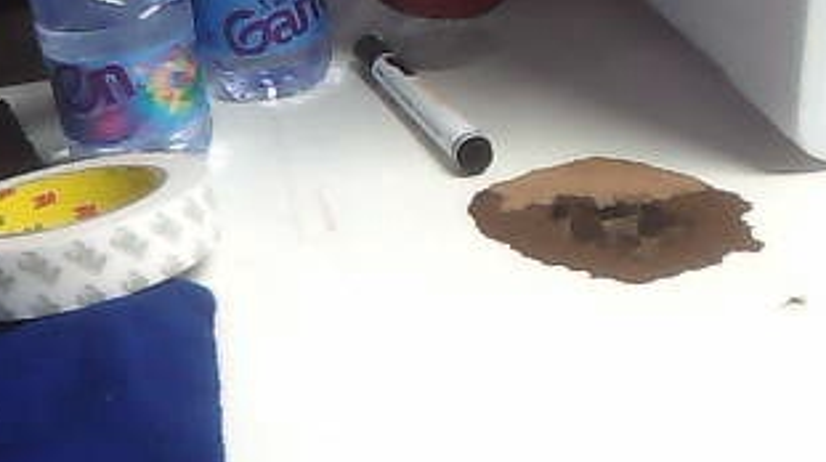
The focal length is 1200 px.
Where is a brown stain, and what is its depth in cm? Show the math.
Position in the image: (606, 216)
Opposite edges: (482, 192), (760, 247)
Size in the image = √((760 − 482)² + (247 − 192)²) = 283 px
Physical size ≈ 10.9 cm
Distance = focal length × physical size ÷ size in the image = 1200 × 10.9 ÷ 283 = 46.2 cm
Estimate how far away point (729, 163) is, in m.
0.471
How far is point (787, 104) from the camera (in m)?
0.456
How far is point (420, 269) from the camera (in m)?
0.443
